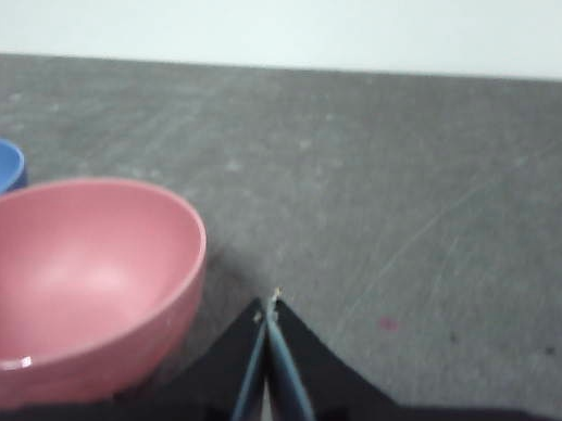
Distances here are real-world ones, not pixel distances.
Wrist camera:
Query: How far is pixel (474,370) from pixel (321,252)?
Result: 13.3 centimetres
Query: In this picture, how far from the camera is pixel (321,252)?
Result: 36.8 centimetres
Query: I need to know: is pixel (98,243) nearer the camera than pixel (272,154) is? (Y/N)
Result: Y
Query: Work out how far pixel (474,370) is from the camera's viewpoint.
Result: 27.6 centimetres
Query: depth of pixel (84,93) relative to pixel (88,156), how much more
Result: 16.3 centimetres
